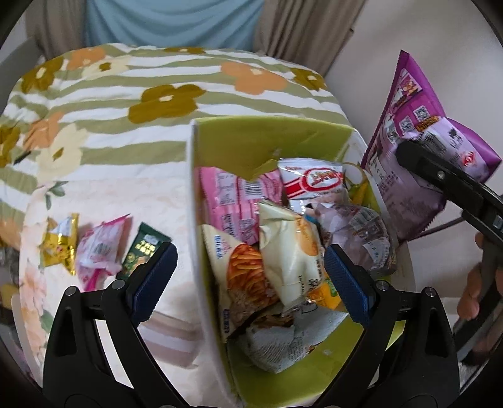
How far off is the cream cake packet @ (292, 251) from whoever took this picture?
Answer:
Depth: 16.7 centimeters.
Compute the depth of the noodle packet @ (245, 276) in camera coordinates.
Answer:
18.0 centimeters or so.
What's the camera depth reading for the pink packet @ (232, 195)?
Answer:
About 22.2 centimeters.
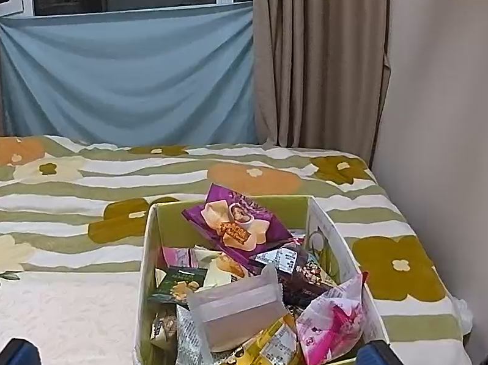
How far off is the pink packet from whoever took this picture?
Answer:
Depth: 34.2 centimeters.
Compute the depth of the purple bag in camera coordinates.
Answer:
46.6 centimeters or so.
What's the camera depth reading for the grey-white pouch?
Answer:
About 36.8 centimeters.
